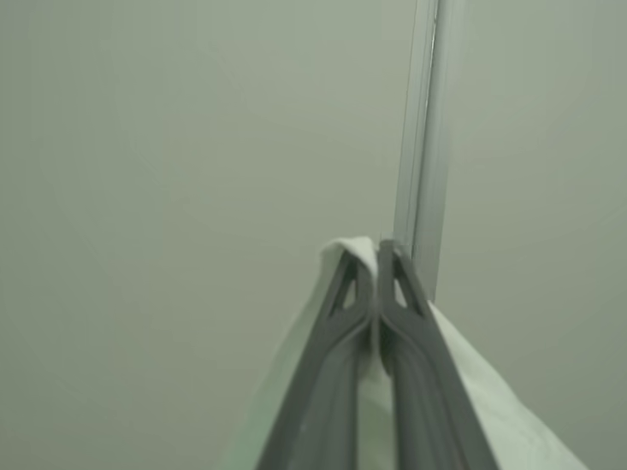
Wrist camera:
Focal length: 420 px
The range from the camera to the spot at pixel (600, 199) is 55.6 cm.
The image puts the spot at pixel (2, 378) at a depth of 47.9 cm.
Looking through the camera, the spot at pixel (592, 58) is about 52.1 cm away.
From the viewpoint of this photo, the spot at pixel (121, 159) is 49.9 cm away.
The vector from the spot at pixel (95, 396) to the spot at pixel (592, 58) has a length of 75.3 cm.
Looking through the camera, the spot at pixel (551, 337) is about 56.0 cm away.
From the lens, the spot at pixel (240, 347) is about 51.1 cm away.
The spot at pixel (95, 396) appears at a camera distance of 49.0 cm.
